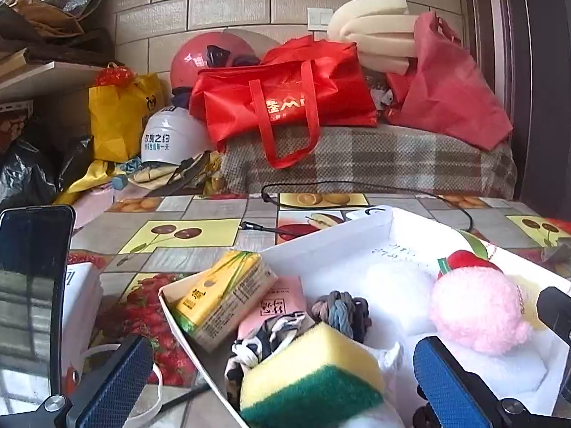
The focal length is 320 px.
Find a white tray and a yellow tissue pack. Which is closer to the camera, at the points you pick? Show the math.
White tray: at (337, 238), depth ~ 32.5 cm
Yellow tissue pack: at (225, 295), depth ~ 19.9 cm
Comparison: 19.9 < 32.5
Answer: yellow tissue pack
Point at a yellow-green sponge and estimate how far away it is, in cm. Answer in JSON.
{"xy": [312, 381], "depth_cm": 11.6}
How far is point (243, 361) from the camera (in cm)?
16.1
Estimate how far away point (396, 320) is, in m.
0.24
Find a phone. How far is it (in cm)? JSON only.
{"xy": [24, 295], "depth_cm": 15.6}
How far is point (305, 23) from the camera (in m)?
0.80
